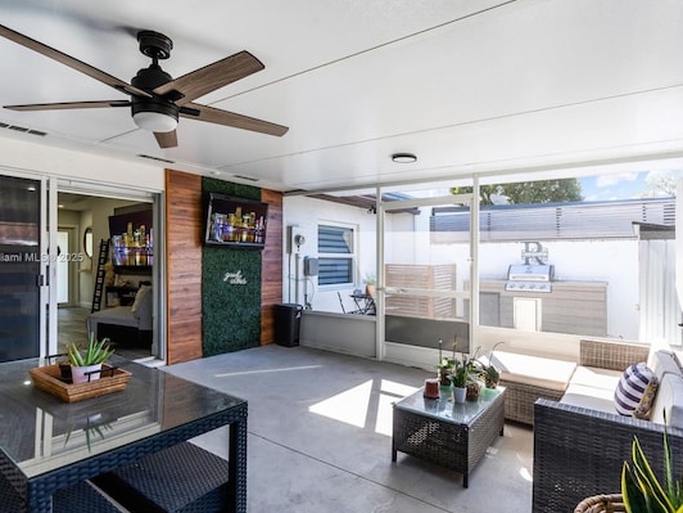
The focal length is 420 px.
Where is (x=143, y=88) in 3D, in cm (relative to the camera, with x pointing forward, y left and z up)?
(199, 96, 81)

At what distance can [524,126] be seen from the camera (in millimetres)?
3367

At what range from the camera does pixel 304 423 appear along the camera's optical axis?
11.4 feet

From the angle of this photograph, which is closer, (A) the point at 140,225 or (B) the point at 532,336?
(B) the point at 532,336

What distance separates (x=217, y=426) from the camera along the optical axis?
159cm

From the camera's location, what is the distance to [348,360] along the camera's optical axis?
18.6 feet

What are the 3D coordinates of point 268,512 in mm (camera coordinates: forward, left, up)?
(2246, 396, -1389)

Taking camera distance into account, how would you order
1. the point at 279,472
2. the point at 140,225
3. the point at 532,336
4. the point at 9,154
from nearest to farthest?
the point at 279,472 < the point at 9,154 < the point at 532,336 < the point at 140,225

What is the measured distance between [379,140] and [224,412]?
9.48ft

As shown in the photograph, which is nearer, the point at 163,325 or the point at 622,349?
the point at 622,349

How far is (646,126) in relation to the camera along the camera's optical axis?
3331 millimetres

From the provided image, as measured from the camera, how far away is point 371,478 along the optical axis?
2619mm

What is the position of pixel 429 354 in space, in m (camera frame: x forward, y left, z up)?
(5.33, -1.11, -1.24)

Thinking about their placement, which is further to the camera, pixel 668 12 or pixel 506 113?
pixel 506 113

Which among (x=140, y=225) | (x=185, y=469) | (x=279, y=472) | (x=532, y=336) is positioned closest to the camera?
(x=185, y=469)

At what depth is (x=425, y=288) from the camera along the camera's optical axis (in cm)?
547

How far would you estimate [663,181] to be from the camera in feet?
25.7

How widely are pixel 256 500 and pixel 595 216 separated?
17.6 ft

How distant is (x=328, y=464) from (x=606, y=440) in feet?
5.44

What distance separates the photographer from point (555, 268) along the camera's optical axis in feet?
17.3

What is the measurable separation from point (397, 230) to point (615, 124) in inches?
114

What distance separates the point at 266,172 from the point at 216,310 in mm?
2038

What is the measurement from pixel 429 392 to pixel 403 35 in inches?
90.3
